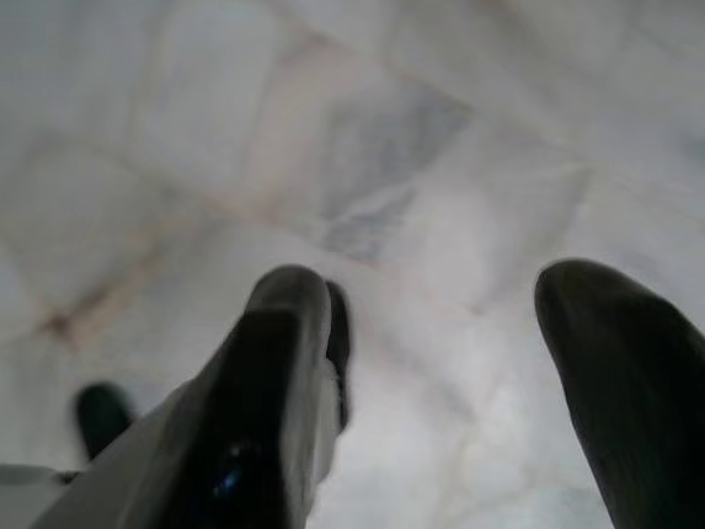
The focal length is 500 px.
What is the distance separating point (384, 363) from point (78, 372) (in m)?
0.396

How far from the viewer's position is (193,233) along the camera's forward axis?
2.134ft

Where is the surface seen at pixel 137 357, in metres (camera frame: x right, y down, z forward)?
(-0.278, 0.120, 0.644)

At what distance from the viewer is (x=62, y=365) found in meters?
0.641

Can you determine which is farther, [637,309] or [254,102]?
[254,102]

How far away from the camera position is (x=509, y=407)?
653 mm

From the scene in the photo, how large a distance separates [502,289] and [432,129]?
234 mm

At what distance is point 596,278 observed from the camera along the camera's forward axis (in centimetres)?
8.8

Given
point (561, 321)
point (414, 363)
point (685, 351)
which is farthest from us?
point (414, 363)

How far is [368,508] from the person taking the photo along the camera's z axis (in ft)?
2.131

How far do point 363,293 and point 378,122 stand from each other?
229 millimetres

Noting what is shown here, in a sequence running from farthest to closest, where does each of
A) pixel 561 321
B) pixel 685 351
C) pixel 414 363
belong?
pixel 414 363, pixel 561 321, pixel 685 351

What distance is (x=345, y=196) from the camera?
2.154ft

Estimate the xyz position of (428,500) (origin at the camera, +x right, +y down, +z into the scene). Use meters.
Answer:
(0.102, 0.312, 0.650)

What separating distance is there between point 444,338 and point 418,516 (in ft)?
0.778

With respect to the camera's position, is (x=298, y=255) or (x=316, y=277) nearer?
(x=316, y=277)

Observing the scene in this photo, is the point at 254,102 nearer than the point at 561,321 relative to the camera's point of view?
No

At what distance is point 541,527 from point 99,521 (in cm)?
68.1

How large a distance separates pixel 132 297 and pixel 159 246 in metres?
0.074

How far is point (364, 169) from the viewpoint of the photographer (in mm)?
658

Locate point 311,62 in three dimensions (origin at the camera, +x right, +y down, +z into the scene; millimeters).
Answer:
(-54, -273, 669)

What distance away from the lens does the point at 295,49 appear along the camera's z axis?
66.9cm

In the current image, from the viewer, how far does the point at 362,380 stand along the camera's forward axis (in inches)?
25.59
